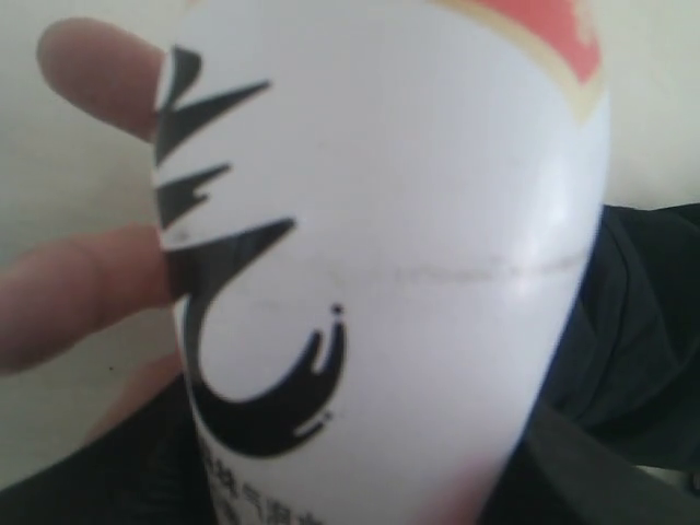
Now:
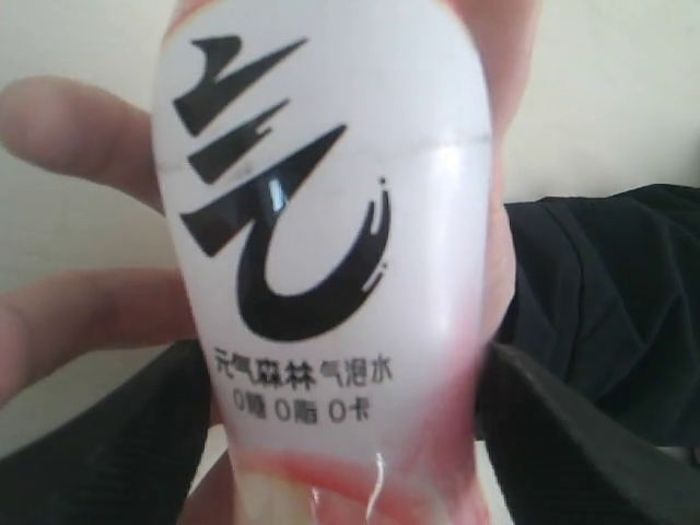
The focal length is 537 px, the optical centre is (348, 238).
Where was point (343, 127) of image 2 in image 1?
moved
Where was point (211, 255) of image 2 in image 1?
moved
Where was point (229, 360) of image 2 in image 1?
moved
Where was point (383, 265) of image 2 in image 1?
moved
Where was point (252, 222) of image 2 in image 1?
moved
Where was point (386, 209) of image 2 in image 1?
moved
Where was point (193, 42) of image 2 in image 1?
moved
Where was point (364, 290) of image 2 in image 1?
moved
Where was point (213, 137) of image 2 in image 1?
moved
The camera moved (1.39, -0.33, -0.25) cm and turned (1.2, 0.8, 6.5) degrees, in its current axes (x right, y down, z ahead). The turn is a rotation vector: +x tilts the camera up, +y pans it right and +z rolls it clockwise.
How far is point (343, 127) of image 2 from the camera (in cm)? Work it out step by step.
In image 1: it moved, so can't triangulate
Depth by eye ≈ 7.8 cm
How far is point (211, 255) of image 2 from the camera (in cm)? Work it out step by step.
In image 1: it moved, so can't triangulate
Depth by eye ≈ 8.5 cm
